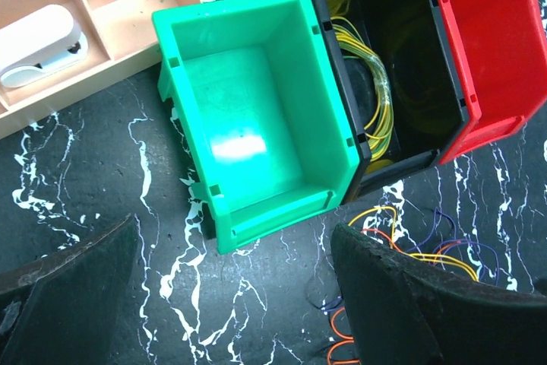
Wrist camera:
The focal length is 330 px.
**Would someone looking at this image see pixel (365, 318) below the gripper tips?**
yes

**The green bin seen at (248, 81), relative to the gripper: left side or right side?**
right

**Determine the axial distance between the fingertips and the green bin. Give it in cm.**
roughly 19.2 cm

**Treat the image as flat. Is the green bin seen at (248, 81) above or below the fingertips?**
above

